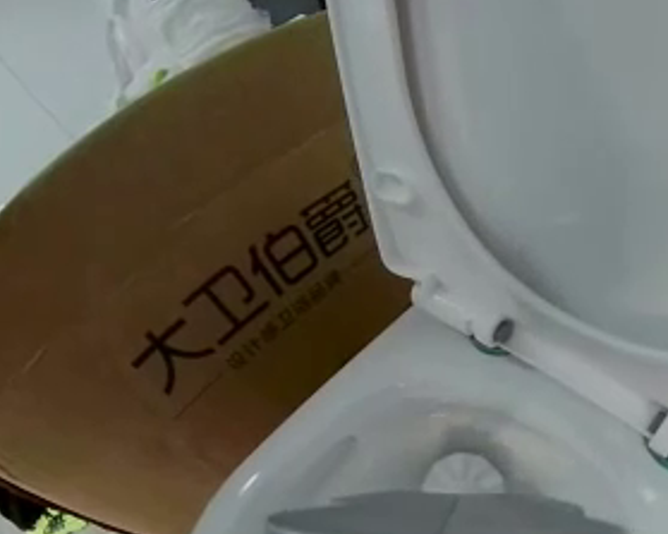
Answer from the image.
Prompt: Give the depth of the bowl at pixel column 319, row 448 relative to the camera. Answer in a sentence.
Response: The bowl at pixel column 319, row 448 lies at roughly 292 millimetres from the camera.

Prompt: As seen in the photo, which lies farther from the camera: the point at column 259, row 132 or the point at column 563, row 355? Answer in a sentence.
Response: Between the point at column 563, row 355 and the point at column 259, row 132, the one that lies farther from the camera is the point at column 259, row 132.

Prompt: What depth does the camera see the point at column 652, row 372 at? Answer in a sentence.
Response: The image puts the point at column 652, row 372 at a depth of 139 millimetres.

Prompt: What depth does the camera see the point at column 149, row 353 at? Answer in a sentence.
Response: Relative to the camera, the point at column 149, row 353 sits at a depth of 420 millimetres.

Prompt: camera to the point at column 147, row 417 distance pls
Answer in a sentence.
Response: In this image, the depth of the point at column 147, row 417 is roughly 431 millimetres.

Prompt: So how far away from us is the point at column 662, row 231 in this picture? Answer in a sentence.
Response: The point at column 662, row 231 has a depth from the camera of 118 millimetres.

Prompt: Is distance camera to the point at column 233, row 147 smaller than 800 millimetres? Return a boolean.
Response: true

